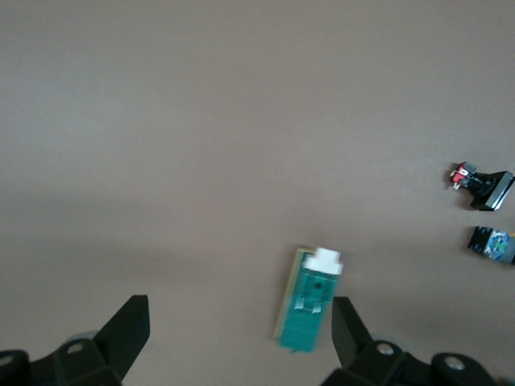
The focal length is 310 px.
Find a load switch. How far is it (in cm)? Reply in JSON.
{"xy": [310, 310], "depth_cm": 36.6}
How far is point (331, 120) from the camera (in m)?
0.390
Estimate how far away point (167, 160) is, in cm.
38.2
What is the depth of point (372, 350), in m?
0.106
